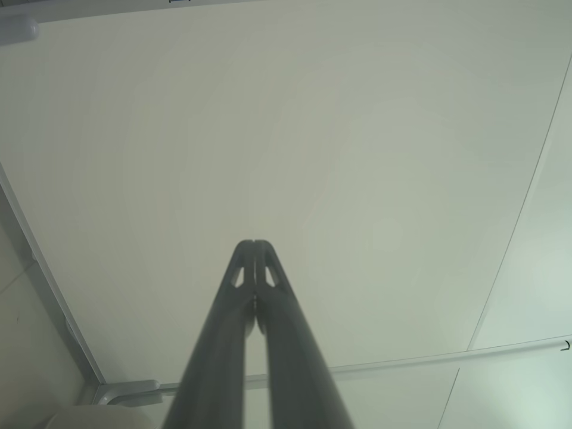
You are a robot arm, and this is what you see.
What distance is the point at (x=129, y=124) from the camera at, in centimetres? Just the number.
54.4
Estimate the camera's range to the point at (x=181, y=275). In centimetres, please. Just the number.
70.8
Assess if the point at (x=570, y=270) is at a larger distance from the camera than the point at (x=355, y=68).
yep
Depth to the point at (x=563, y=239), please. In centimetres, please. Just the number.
80.2
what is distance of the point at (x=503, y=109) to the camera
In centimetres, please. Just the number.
63.3
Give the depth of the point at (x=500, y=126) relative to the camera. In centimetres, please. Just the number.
64.7
